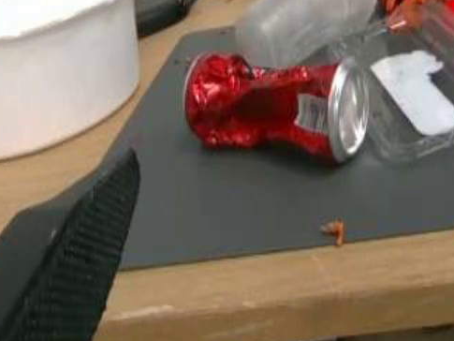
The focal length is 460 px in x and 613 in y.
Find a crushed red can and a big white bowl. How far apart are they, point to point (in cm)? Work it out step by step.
Crushed red can: pixel (310, 109), depth ≈ 31.6 cm
Big white bowl: pixel (17, 68), depth ≈ 38.4 cm
Difference in the image plane ≈ 24.5 cm
Depth difference = 38.4 − 31.6 = 6.8 cm
Straight-line distance = √(difference in the image plane² + depth difference²) = √(24.5² + 6.8²) = 25.4 cm
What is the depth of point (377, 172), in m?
0.304
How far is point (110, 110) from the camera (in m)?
0.457
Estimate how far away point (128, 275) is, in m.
0.268
